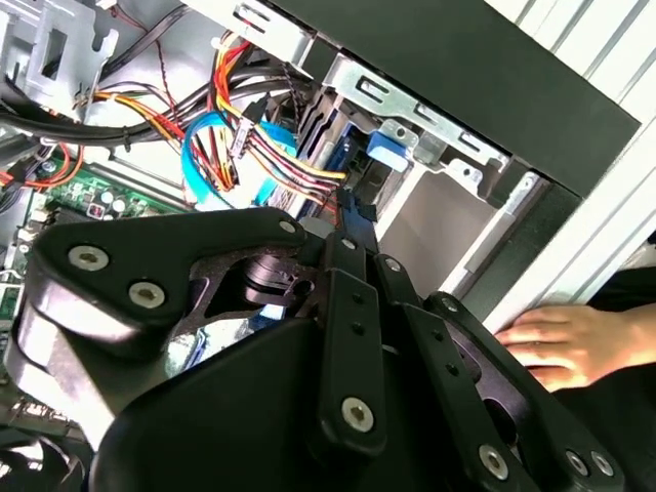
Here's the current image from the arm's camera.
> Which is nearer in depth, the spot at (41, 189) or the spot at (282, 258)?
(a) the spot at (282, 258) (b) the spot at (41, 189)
(a)
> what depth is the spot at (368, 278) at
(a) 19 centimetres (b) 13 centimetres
(b)
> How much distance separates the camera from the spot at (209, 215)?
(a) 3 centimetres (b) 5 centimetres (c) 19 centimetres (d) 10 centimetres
(d)
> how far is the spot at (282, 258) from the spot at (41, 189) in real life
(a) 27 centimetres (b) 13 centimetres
(a)
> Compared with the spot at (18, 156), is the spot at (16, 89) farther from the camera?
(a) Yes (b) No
(b)
